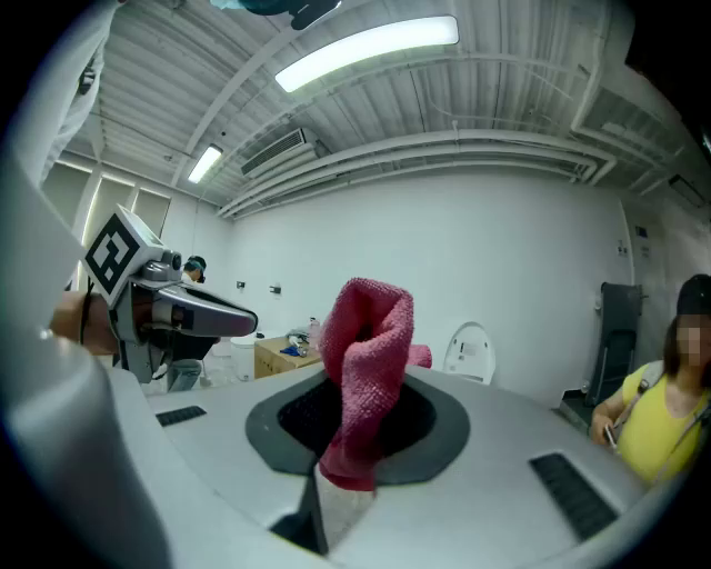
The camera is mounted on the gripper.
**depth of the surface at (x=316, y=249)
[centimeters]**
Around 214.6 cm.

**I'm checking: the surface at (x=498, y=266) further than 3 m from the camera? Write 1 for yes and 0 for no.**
0

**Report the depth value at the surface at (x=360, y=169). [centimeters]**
Around 188.1 cm.

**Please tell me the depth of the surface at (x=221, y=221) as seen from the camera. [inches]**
Around 125.8 in.

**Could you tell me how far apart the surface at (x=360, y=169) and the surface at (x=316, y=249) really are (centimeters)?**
Around 117.2 cm.

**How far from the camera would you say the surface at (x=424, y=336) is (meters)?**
Around 1.449 m.

